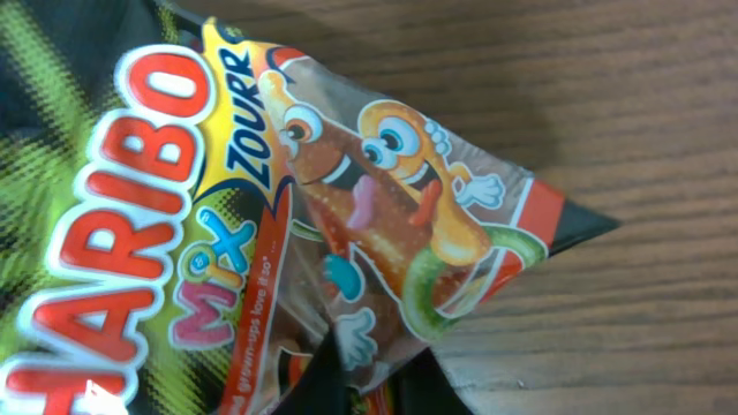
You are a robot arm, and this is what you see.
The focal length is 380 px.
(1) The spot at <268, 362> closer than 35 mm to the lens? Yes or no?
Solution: No
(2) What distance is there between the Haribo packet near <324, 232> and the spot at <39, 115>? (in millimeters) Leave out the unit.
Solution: 73
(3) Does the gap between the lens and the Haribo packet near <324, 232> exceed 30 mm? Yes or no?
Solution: Yes
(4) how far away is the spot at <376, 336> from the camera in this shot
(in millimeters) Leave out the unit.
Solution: 71
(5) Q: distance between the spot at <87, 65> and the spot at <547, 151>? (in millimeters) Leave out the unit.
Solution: 120
